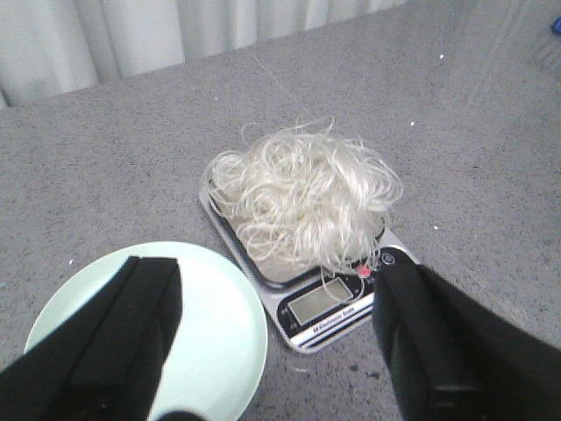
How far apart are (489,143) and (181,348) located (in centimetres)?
44.8

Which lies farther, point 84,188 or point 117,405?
point 84,188

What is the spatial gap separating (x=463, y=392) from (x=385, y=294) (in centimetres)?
3.0

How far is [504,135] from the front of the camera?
57.1 centimetres

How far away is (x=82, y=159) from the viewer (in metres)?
0.494

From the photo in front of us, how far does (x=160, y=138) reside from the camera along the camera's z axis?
52.8 cm

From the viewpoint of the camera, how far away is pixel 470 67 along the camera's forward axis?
26.69 inches

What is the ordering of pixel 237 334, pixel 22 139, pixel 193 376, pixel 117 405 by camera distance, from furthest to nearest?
pixel 22 139 > pixel 237 334 > pixel 193 376 > pixel 117 405

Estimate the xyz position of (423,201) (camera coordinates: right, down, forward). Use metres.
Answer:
(0.159, 0.011, 0.482)

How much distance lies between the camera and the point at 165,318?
9.6 centimetres

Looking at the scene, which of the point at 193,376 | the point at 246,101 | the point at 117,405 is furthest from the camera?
the point at 246,101

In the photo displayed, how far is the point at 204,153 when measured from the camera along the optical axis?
1.684ft

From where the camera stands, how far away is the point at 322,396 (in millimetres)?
335

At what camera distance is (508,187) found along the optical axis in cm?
50.5

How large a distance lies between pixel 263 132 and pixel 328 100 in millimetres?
116

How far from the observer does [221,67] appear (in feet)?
2.093

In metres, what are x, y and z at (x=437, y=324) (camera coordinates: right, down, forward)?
(0.032, 0.027, 0.088)

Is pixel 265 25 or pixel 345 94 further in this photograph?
pixel 265 25

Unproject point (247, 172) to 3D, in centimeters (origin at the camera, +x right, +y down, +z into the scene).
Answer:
(-3.0, -1.7, 38.6)

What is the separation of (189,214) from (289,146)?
0.450 feet

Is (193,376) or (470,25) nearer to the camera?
(193,376)

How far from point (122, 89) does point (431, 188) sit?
1.382 ft
